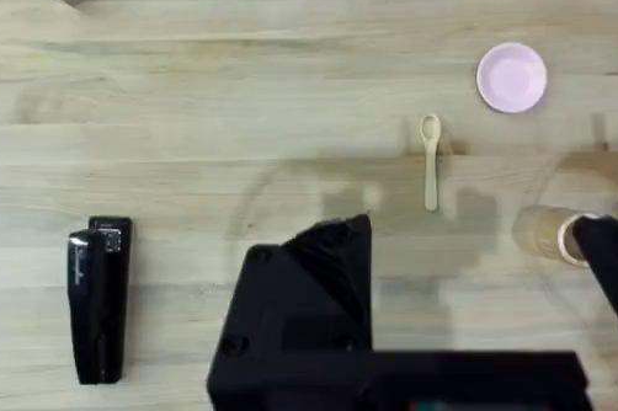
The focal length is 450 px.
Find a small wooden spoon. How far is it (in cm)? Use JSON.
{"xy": [431, 166], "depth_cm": 50.8}
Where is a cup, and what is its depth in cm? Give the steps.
Pixel: (547, 231)
Opposite edges: (547, 258), (558, 207)
Size in pixels = sqrt((558 - 547)^2 + (258 - 207)^2) = 52 px
True size ≈ 5.7 cm
Depth = focal length * true size / size in pixels = 450 * 5.7 / 52 = 49.3 cm
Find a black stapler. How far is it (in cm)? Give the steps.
Pixel: (99, 299)
Opposite edges: (96, 383), (100, 217)
Size in pixels = sqrt((100 - 96)^2 + (383 - 217)^2) = 166 px
True size ≈ 17.0 cm
Depth = focal length * true size / size in pixels = 450 * 17.0 / 166 = 46.1 cm
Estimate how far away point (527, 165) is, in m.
0.514
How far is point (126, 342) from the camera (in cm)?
49.3
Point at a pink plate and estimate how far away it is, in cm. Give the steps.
Pixel: (511, 76)
Opposite edges: (477, 77), (547, 77)
Size in pixels = 547 - 477 = 70 px
True size ≈ 7.9 cm
Depth = focal length * true size / size in pixels = 450 * 7.9 / 70 = 50.8 cm
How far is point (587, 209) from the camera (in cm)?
51.7
